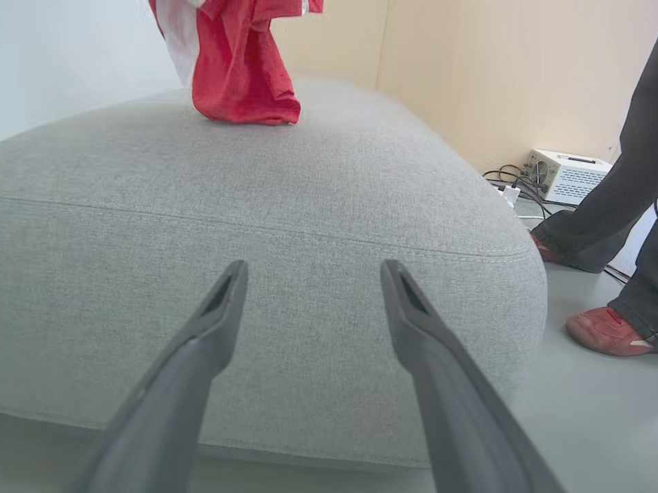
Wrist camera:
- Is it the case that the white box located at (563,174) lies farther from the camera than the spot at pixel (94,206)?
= yes
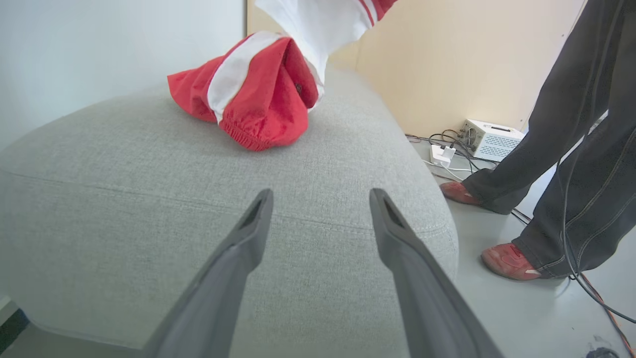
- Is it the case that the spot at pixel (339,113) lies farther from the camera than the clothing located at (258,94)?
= yes
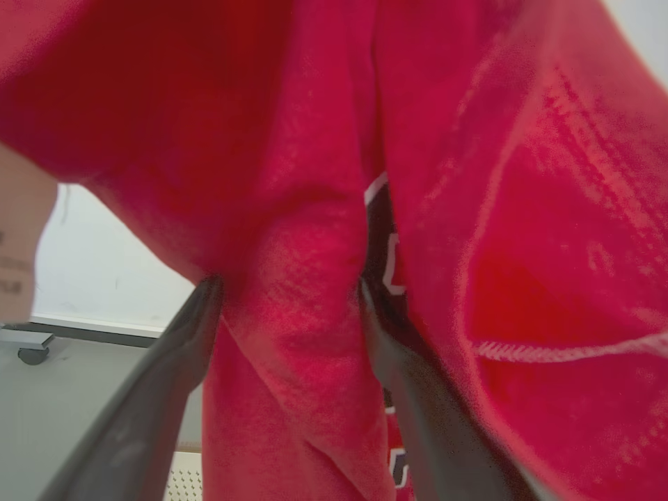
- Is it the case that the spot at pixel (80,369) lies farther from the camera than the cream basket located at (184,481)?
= yes
